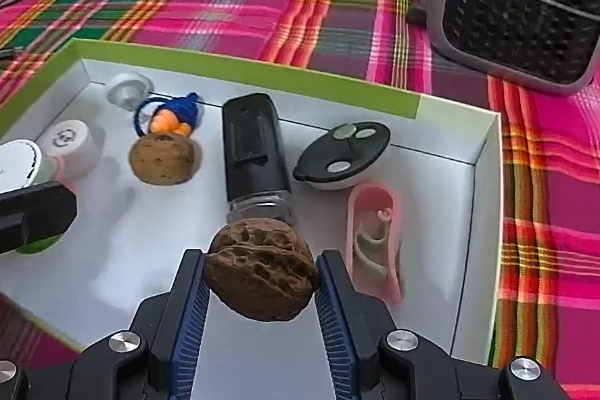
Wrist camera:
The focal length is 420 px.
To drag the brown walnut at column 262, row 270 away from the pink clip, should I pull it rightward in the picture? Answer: no
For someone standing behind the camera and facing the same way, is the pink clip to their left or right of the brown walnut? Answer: right
